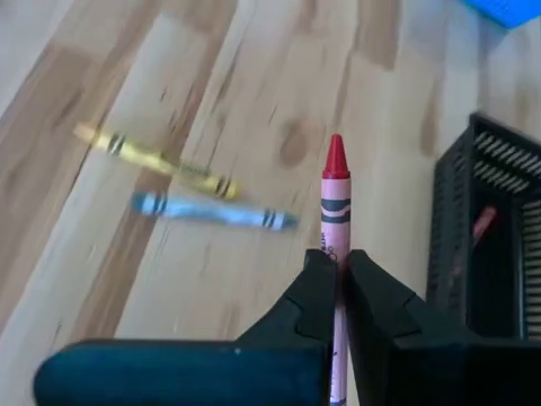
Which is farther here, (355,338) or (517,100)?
(517,100)

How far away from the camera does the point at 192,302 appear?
198 millimetres

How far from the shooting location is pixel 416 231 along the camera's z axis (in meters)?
0.254

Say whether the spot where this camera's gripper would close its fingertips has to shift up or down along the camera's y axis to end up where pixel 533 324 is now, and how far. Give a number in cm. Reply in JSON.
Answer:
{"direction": "down", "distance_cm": 6.8}

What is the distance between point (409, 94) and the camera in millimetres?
292

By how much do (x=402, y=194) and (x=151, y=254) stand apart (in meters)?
0.174

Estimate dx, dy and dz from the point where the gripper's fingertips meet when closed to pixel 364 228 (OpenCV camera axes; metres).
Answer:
(0.043, -0.003, 0.134)

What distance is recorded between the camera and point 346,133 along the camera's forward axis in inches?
10.29

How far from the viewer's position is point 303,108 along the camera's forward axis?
25.7cm

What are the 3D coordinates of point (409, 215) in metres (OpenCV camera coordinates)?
(0.101, 0.009, 0.256)

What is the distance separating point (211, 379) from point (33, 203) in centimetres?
19.3

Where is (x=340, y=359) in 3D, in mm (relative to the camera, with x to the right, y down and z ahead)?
(18, 41, 93)

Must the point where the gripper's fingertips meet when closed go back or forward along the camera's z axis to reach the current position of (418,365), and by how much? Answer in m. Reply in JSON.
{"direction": "back", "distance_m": 0.060}

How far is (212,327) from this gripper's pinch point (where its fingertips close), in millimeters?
113

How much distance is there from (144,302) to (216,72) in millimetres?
149

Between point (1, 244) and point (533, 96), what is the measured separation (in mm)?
445

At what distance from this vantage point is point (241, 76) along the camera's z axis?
25.0cm

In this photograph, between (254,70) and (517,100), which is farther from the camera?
(517,100)

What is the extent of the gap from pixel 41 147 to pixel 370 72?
0.229 metres

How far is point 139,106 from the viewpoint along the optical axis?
22.2 cm

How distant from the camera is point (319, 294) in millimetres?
74

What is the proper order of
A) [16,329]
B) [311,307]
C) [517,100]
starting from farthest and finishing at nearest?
[517,100] > [16,329] > [311,307]

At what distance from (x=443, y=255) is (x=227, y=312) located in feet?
0.463

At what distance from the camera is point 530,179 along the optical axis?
0.266 metres

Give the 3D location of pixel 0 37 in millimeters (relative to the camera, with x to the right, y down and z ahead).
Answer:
(-145, -89, 211)

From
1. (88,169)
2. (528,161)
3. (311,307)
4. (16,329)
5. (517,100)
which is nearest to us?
(311,307)

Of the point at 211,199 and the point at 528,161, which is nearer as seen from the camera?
the point at 211,199
